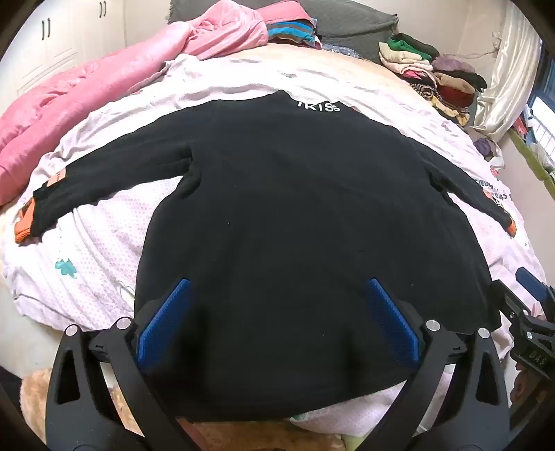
Question: Taking 10 centimetres as the threshold, is the spot at 389,226 beyond it from the camera?
Answer: yes

Question: Camera distance of the spot at 282,309? Answer in a sentence.
Answer: That's 14.9 centimetres.

Question: Which is further into the scene, the spot at 253,80 or the spot at 315,53? Tell me briefly.
Answer: The spot at 315,53.

Question: So how far away from us is the spot at 265,68 in this picture? Tell me briefly.
Answer: Maybe 52.8 centimetres.

Question: The spot at 253,80 is how far from the spot at 315,53? Answer in a sentence.
Answer: The distance is about 103.4 centimetres.

Question: Tell me the distance between the camera and the spot at 98,169. Answer in a sentence.
Answer: It's 21.2 centimetres away.

Question: I'm wondering how far the spot at 265,68 is from the spot at 163,387. Answer in a sentence.
Answer: I get 72.0 centimetres.

